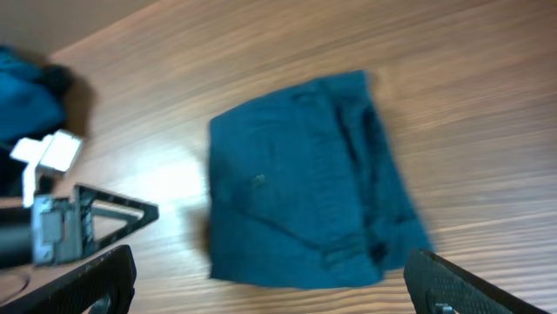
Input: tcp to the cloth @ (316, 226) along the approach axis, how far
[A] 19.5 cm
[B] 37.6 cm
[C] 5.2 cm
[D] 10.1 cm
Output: A
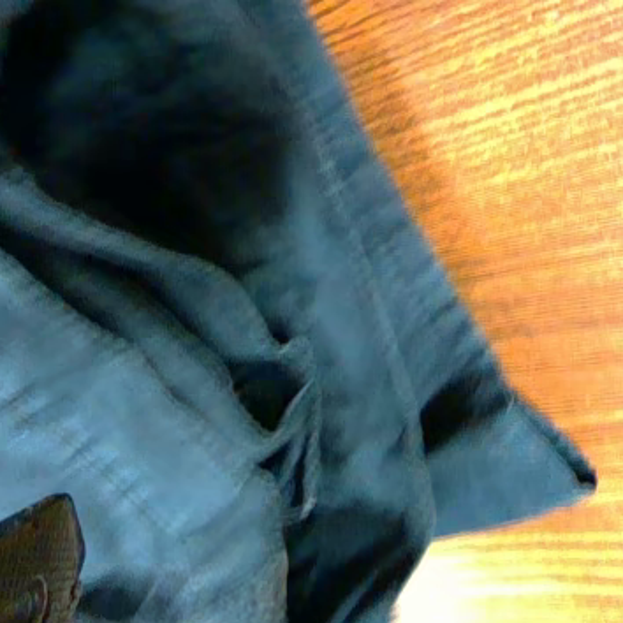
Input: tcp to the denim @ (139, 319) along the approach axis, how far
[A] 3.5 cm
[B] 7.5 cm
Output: B
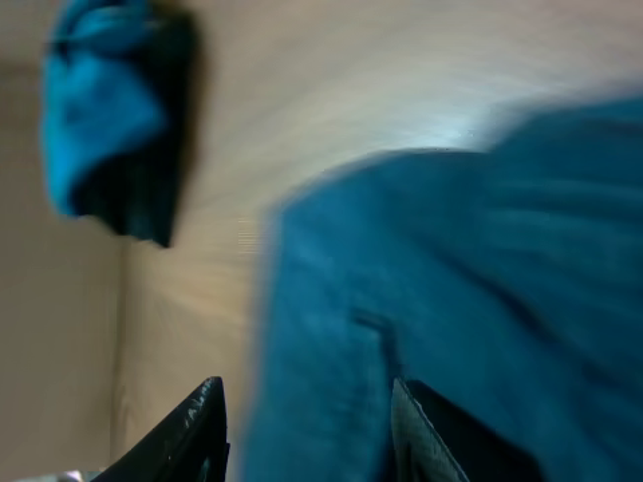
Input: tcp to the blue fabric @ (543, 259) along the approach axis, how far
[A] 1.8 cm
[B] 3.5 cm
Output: B
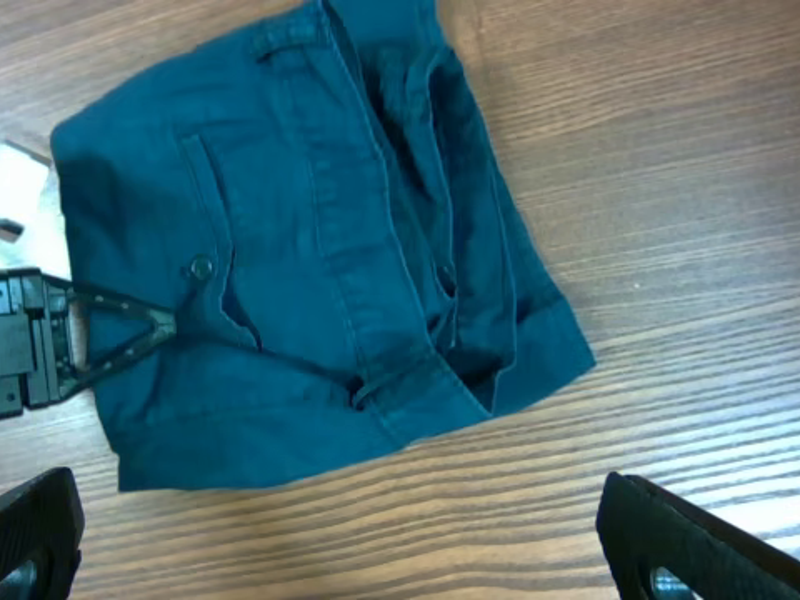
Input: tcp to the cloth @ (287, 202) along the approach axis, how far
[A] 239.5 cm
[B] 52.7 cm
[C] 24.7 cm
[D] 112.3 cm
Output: C
